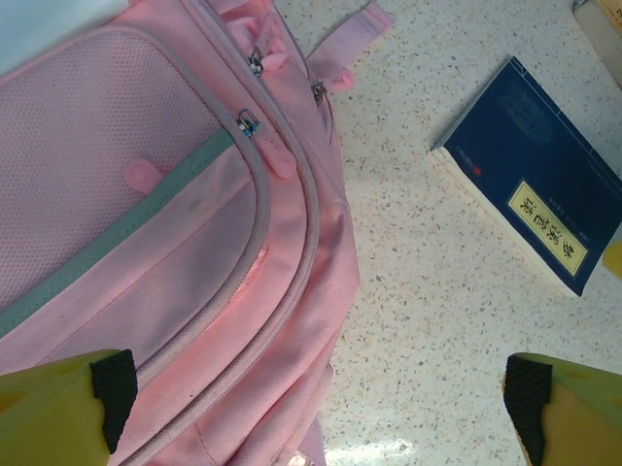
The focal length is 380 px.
If the arm must stay on the far side of the book at column 512, row 149 from the pink strap at column 328, row 60, which side of the book at column 512, row 149 should it be on, right or left?
=> right
Sweeping your eyes across from the right edge, would the book at column 512, row 149 be seen before or after the midpoint?
=> before
